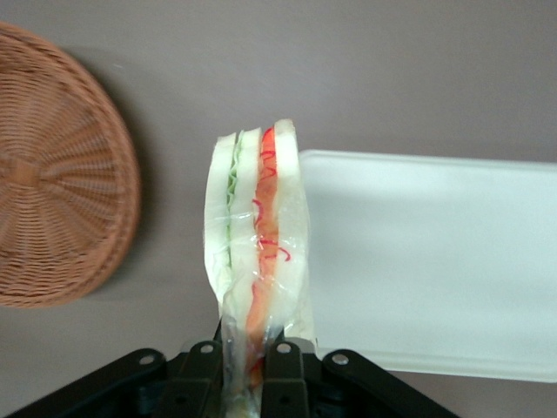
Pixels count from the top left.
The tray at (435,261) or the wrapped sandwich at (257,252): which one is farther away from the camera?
tray
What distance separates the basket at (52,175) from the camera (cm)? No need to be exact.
38
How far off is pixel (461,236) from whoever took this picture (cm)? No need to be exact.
39
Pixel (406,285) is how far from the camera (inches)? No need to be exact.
16
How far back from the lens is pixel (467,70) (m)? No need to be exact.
0.35
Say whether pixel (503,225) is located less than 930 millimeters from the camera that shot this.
Yes.
